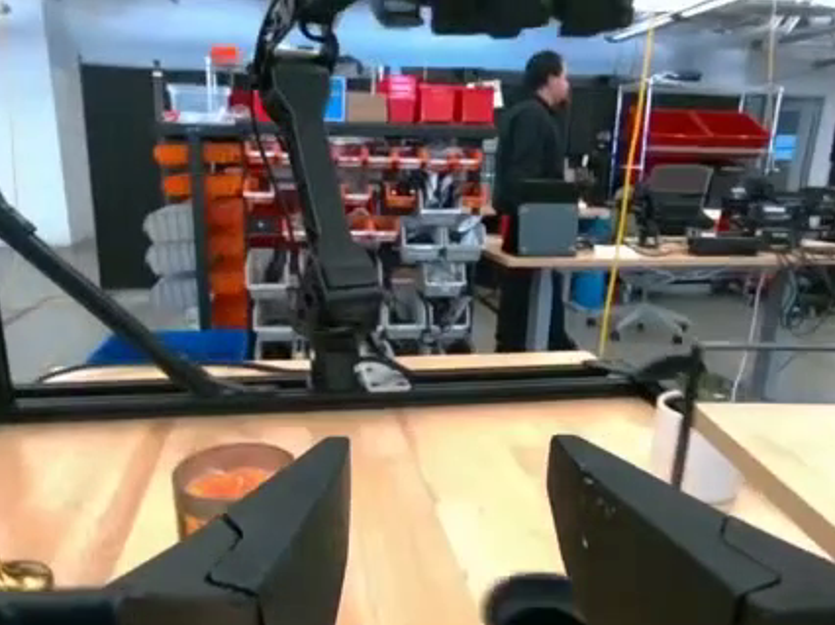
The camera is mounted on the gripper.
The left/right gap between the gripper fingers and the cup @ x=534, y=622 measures 1 inch right.
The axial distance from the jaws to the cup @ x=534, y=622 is 1 inch.
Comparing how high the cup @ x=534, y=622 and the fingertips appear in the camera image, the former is lower.
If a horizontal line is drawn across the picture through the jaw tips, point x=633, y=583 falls below it.
